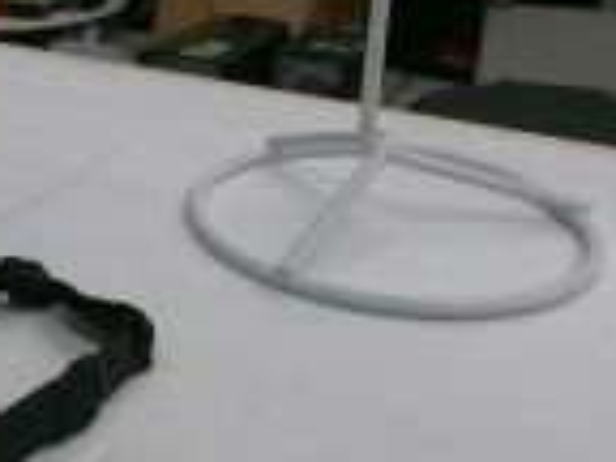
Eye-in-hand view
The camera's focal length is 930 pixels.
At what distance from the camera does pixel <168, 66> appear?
It's about 65.6 inches away.

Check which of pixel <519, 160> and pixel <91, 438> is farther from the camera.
Pixel <519, 160> lies farther out.

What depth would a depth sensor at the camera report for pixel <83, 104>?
Depth: 17.0 inches.

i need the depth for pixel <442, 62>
The depth is 120.1 inches.

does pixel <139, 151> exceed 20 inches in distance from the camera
No

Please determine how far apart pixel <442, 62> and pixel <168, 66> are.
Best guess: 61.0 inches.

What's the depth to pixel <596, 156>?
16.7 inches.

